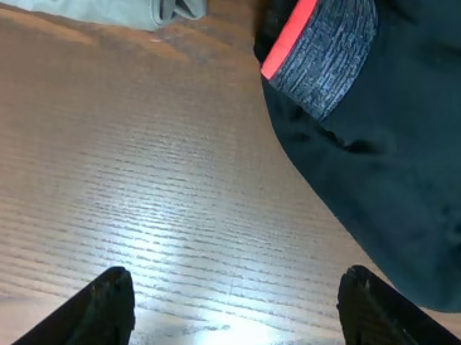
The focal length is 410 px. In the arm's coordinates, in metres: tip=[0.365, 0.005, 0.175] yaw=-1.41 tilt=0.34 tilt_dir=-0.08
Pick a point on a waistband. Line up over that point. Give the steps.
Waistband: pixel (324, 42)
Going straight down, the gripper lands at: (213, 157)
Error right in the image ≈ 0.062 m
Error up in the image ≈ 0.074 m
Image right, in the arm's axes = (cos(yaw), sin(yaw)) = (cos(-1.41), sin(-1.41)) = (0.160, -0.987)
Image up, in the arm's axes = (-sin(yaw), cos(yaw)) = (0.987, 0.160)
Move = error right * image right + error up * image up = 0.062 * (0.160, -0.987) + 0.074 * (0.987, 0.160) = (0.083, -0.049) m
New position = tip + move = (0.365, 0.005) + (0.083, -0.049) = (0.448, -0.044) m
Length of the move = sqrt(0.083^2 + (-0.049)^2) = 0.096 m
Lined up before moving (within 0.02 m)? 0.096 >= 0.02, so no
